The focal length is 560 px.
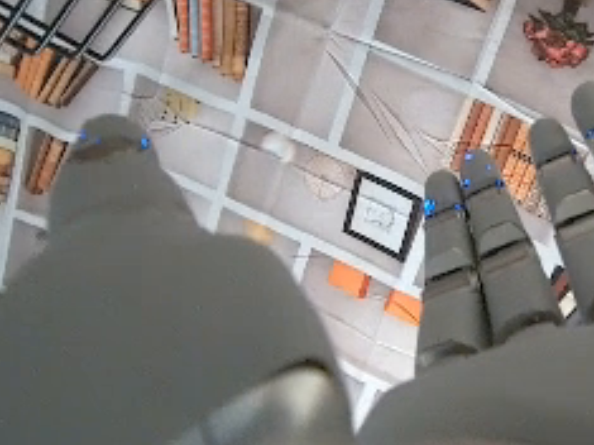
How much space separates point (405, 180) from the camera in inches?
32.15

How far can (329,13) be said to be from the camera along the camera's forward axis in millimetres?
809

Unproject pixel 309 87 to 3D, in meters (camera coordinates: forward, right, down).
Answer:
(0.848, 0.024, -0.184)

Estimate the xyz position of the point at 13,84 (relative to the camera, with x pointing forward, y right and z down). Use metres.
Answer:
(1.084, -0.443, -0.214)

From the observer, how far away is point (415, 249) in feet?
2.74

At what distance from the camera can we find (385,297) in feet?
2.86

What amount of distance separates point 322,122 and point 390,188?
13.6cm

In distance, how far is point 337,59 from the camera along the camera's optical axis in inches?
32.30

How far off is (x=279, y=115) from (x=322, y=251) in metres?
0.20

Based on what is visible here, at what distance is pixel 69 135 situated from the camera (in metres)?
1.06

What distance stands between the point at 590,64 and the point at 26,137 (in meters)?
0.93

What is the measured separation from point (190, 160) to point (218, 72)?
0.14m

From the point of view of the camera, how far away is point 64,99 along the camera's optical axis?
1046 mm

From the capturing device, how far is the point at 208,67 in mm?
913

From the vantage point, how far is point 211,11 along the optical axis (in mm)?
889

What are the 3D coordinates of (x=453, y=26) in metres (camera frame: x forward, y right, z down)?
(0.738, 0.214, -0.249)
